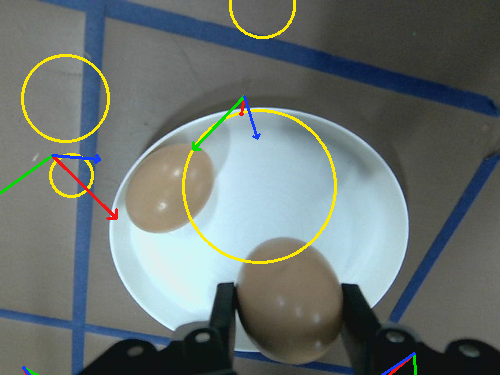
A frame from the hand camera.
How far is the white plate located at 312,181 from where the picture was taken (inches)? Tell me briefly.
It's roughly 8.7 inches from the lens.
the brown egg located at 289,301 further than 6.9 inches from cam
no
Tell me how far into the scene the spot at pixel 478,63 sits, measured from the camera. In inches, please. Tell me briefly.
Looks like 7.7 inches.
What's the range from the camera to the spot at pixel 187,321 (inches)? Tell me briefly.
I'd estimate 10.5 inches.
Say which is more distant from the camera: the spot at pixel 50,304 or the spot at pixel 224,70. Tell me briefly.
I'd go with the spot at pixel 50,304.
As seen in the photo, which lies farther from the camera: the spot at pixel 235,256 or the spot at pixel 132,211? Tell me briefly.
The more distant is the spot at pixel 235,256.
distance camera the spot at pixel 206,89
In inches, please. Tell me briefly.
7.9 inches.
